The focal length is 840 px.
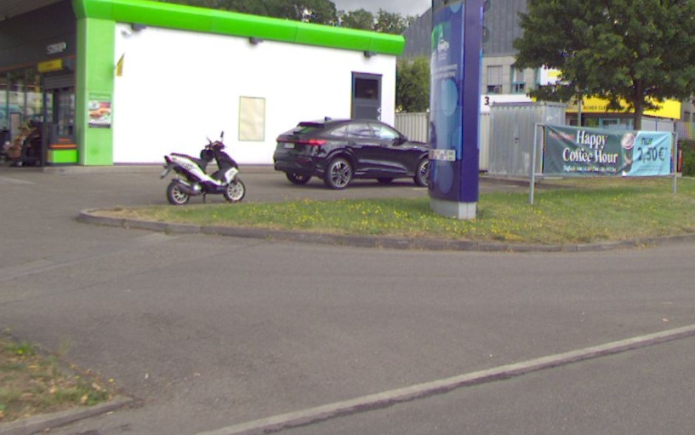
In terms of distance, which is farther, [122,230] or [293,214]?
[293,214]

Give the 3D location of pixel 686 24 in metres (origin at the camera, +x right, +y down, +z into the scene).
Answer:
(9.29, -5.09, 22.58)

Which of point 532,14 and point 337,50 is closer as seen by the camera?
point 532,14

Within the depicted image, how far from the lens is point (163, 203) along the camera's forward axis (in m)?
13.8

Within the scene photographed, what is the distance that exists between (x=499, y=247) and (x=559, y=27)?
1407 cm

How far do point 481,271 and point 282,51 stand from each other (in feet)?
51.6

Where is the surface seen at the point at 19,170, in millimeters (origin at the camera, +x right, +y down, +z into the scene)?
(-8123, -1140, 21211)

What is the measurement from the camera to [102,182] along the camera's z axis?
18.4 metres

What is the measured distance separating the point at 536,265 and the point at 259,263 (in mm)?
3625

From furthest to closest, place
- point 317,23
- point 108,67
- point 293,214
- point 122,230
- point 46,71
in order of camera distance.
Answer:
point 317,23
point 46,71
point 108,67
point 293,214
point 122,230

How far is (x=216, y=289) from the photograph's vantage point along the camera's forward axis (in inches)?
333

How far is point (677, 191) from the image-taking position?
19.2 m

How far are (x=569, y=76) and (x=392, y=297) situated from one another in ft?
59.0

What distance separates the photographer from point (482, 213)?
1448 cm

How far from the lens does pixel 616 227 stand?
14450 mm

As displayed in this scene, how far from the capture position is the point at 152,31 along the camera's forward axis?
72.5 ft

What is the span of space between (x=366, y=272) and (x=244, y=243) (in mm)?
2266

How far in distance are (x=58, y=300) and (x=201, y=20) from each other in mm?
16216

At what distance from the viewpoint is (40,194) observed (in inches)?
612

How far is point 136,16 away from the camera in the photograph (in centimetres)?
2165

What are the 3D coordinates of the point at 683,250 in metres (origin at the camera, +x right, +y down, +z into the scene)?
(5.37, 0.50, 13.33)

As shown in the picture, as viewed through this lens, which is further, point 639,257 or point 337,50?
point 337,50

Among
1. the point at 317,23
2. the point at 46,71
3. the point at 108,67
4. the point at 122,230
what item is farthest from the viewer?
the point at 317,23
